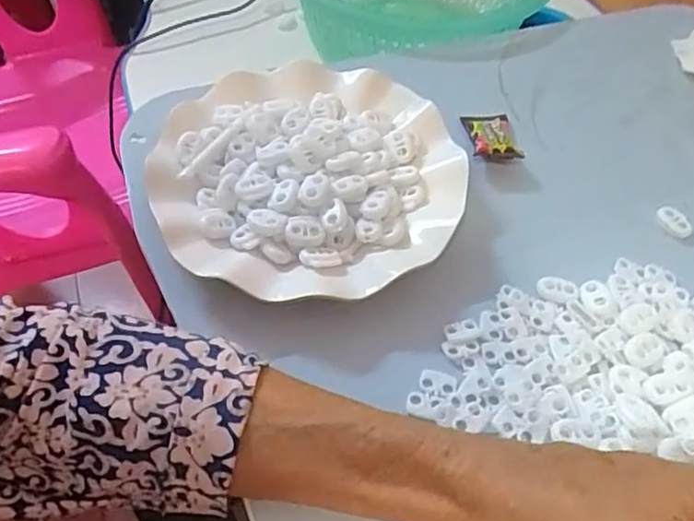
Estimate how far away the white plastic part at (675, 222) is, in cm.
36.8
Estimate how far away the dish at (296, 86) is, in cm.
37.6
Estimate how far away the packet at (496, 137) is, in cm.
40.8
